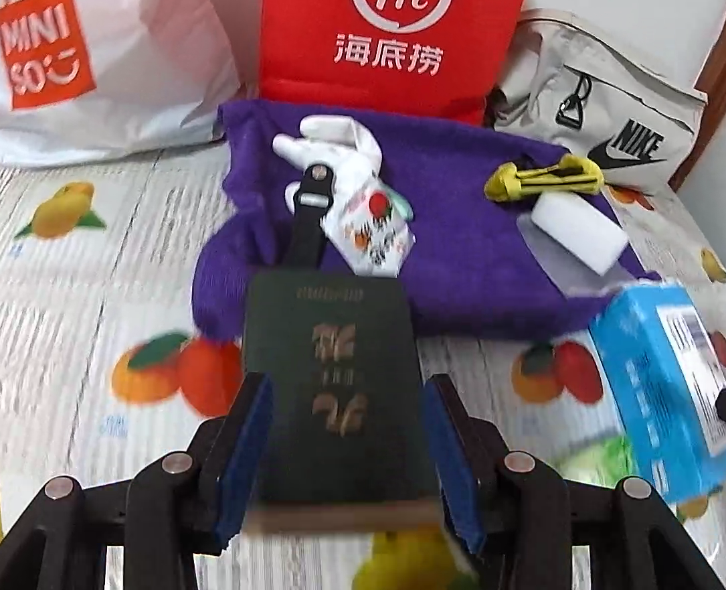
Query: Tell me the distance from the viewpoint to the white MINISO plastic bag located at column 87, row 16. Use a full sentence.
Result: The picture puts the white MINISO plastic bag located at column 87, row 16 at a depth of 17.1 cm.
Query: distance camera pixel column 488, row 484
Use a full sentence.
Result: In camera coordinates, pixel column 488, row 484 has a depth of 7.4 cm.
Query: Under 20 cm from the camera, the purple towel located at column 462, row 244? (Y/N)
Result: N
